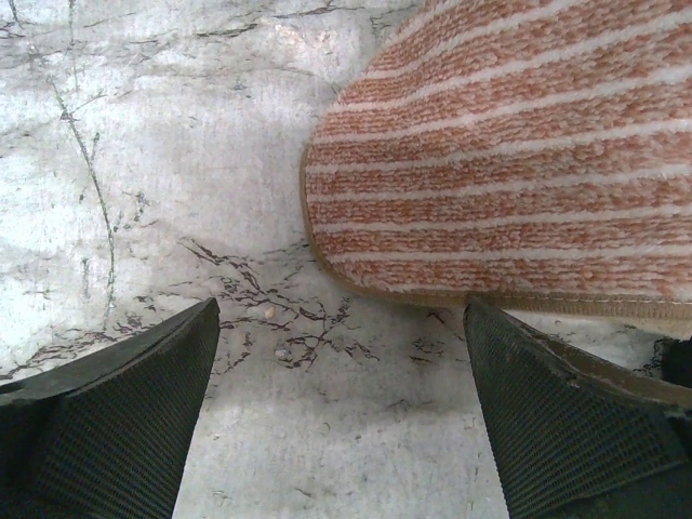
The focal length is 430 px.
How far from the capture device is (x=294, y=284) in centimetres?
18.3

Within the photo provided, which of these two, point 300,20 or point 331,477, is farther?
point 300,20

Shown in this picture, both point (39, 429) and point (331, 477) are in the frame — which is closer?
point (39, 429)

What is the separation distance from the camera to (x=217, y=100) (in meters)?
0.203

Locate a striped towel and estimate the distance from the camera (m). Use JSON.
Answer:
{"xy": [508, 151], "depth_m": 0.139}

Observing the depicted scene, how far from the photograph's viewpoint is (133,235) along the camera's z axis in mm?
183

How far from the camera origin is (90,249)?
0.592 feet

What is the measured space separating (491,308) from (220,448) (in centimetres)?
11.6

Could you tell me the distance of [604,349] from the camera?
18.5 centimetres

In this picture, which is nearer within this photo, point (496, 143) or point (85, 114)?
point (496, 143)

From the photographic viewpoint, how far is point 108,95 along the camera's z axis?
0.200m

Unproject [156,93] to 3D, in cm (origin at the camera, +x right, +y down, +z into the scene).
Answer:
(-9.2, -8.1, 20.2)

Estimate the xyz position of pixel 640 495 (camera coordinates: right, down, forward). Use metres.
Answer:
(0.045, 0.036, 0.064)

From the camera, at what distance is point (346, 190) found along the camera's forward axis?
17.5 cm

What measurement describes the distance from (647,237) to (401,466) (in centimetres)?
11.9

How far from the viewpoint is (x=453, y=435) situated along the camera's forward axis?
0.172 m

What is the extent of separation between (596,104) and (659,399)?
0.087 metres

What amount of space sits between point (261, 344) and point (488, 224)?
10.1cm
